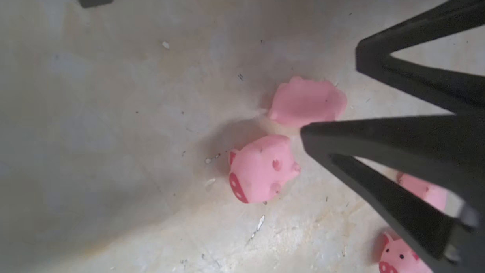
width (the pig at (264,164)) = 3.9 cm
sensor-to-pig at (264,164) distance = 13.9 cm
